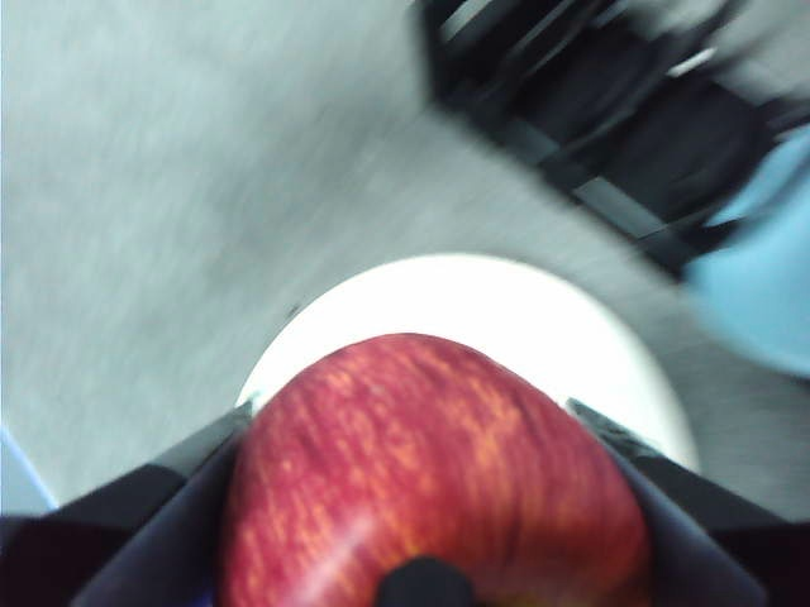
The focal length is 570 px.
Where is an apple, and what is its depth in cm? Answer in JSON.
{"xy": [406, 448], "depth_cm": 7.8}
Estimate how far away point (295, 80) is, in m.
0.347
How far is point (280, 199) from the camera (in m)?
0.324
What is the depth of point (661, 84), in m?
0.302
